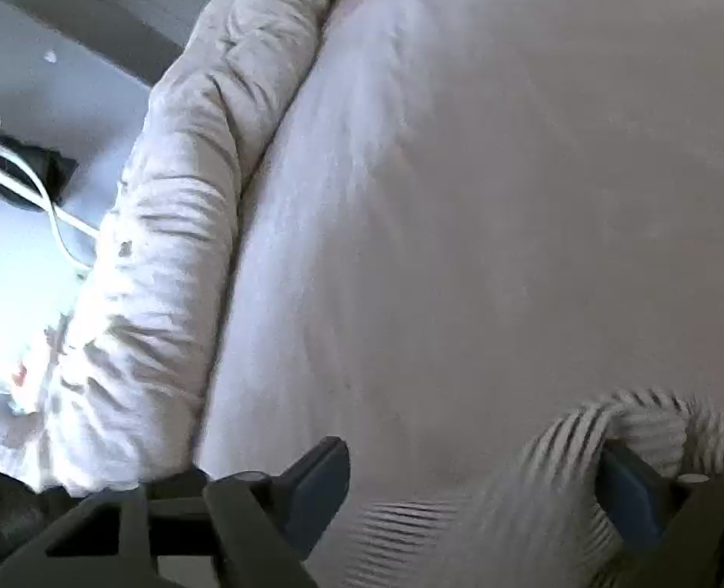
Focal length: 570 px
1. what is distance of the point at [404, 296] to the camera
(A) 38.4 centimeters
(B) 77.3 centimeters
(A) 38.4 centimeters
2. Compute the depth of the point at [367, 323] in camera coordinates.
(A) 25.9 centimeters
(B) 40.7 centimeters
(B) 40.7 centimeters
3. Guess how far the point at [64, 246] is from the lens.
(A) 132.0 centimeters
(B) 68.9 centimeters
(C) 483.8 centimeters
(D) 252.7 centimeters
(D) 252.7 centimeters
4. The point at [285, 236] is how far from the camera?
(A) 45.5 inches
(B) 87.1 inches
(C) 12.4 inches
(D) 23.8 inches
(D) 23.8 inches
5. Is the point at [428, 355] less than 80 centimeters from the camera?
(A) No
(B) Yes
(B) Yes
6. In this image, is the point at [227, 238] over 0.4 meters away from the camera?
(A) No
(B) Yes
(B) Yes
